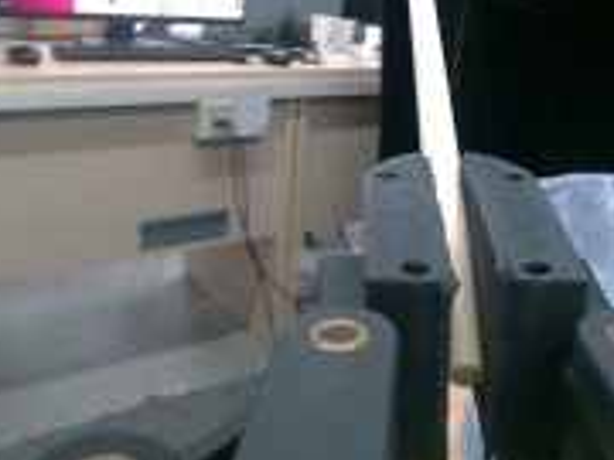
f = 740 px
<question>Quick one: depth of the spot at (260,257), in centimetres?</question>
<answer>About 190 cm.</answer>
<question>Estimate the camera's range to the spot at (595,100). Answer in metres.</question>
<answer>Looks like 1.41 m.</answer>
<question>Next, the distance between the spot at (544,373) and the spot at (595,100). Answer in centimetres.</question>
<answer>Straight line: 146 cm.</answer>
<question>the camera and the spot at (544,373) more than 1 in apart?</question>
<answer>yep</answer>
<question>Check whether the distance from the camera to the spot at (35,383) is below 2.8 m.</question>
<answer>yep</answer>
